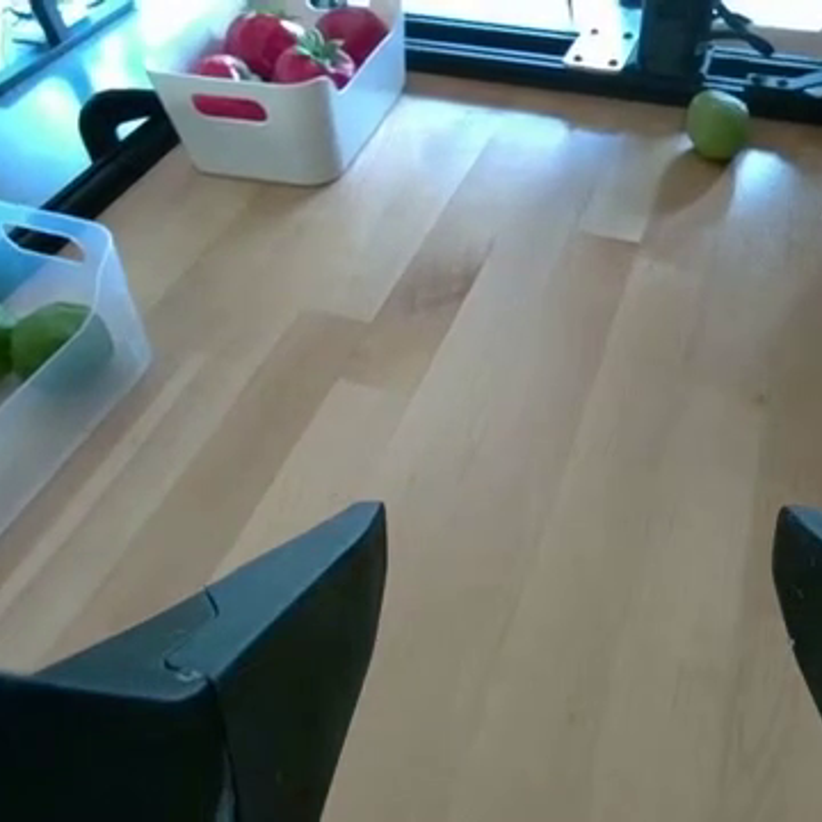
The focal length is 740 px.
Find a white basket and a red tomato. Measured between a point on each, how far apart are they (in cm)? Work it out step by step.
White basket: at (297, 147), depth ≈ 53.4 cm
Red tomato: at (252, 44), depth ≈ 57.3 cm
Offset in the image plane ≈ 10.6 cm
Depth offset = 57.3 − 53.4 = 3.9 cm
Straight-line distance = √(offset in the image plane² + depth offset²) = √(10.6² + 3.9²) = 11.3 cm
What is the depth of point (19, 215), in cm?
41.3
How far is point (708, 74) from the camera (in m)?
0.625
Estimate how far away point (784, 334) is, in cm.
44.8
